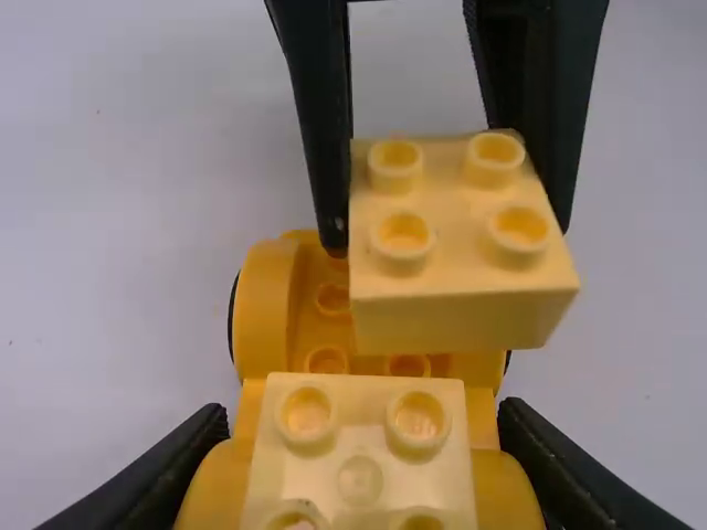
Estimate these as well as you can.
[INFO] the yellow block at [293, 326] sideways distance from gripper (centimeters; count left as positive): 1.5
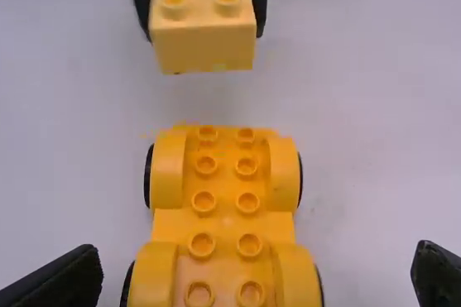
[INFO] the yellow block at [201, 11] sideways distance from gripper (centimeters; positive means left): 1.7
